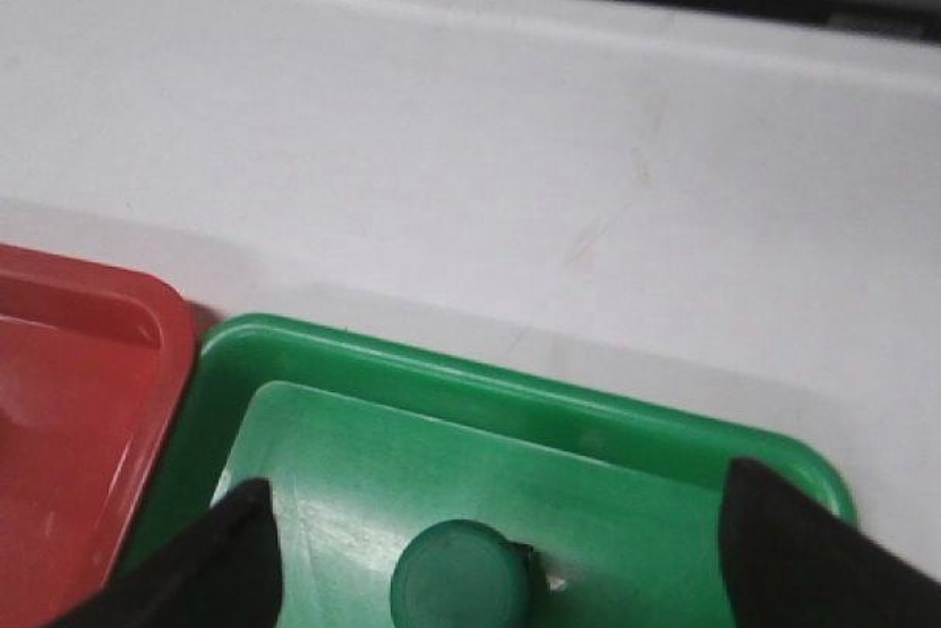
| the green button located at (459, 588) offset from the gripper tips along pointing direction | 7.3 centimeters |
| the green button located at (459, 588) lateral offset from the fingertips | 1.2 centimeters to the left |
